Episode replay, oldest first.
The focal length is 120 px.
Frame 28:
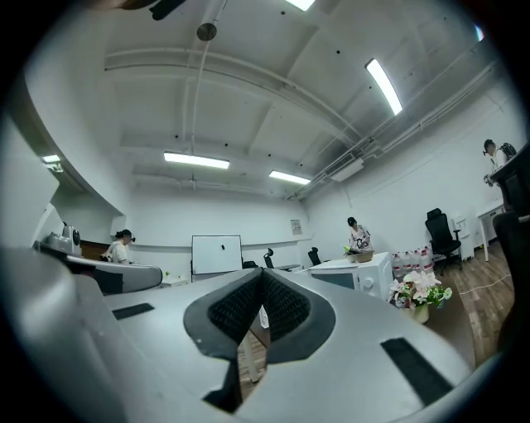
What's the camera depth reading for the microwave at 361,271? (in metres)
0.47
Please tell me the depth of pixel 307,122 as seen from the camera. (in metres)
2.33
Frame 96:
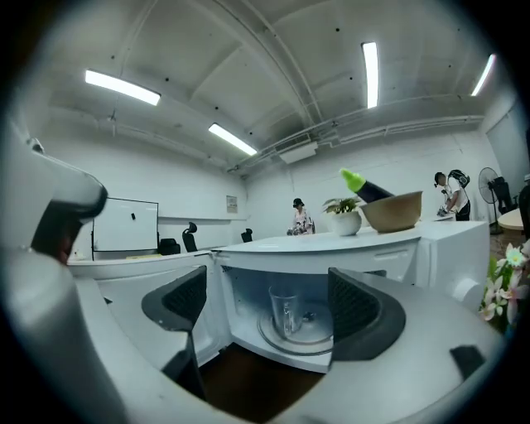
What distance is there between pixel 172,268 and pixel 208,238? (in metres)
3.29
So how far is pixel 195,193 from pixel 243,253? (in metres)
3.31
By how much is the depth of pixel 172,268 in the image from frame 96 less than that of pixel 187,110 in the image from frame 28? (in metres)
1.52
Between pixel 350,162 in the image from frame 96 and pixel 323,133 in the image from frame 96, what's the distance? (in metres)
1.00
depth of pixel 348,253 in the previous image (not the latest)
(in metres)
0.61
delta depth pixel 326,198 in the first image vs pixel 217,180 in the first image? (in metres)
0.85
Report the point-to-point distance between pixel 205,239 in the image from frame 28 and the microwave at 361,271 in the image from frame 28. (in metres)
3.10
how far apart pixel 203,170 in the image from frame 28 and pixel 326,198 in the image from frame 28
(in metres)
4.06
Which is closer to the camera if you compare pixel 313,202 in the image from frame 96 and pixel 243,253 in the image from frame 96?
pixel 243,253 in the image from frame 96
